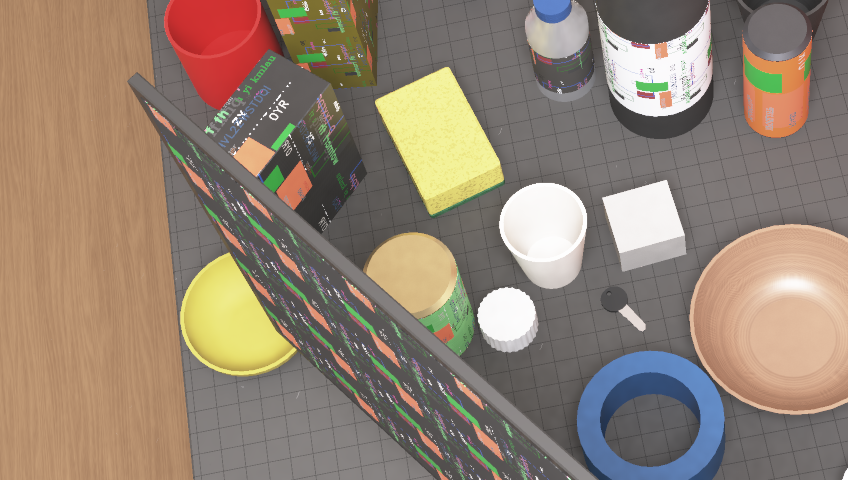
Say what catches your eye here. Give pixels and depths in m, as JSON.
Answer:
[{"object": "block", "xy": [644, 225], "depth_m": 1.531}, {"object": "can", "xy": [776, 69], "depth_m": 1.480}]

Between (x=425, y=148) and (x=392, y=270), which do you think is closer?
(x=392, y=270)

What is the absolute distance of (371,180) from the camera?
5.346ft

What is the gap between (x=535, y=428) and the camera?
3.165 ft

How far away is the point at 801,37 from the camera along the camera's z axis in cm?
147.0

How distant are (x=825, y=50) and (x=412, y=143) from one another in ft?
1.17

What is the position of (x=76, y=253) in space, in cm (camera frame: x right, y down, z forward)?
(-48.6, 1.9, 267.2)

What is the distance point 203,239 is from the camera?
1.63 m

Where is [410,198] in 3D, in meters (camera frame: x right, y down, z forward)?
(-0.011, -0.035, 1.616)

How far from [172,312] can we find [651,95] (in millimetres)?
1214

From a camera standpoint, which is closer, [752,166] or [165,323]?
[752,166]

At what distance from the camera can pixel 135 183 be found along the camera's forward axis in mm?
2705

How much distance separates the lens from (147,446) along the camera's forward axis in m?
2.53

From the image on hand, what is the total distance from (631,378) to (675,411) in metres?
0.06

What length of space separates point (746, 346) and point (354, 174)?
1.174ft

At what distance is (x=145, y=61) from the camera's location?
109.83 inches

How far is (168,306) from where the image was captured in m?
2.61

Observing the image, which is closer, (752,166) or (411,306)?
(411,306)
